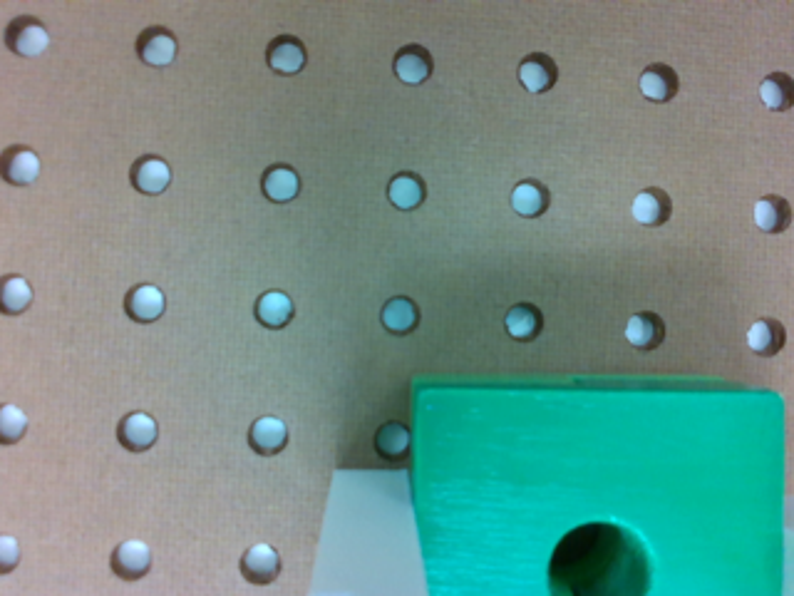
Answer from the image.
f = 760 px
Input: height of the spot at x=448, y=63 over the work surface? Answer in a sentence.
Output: Its height is 0.000 metres.
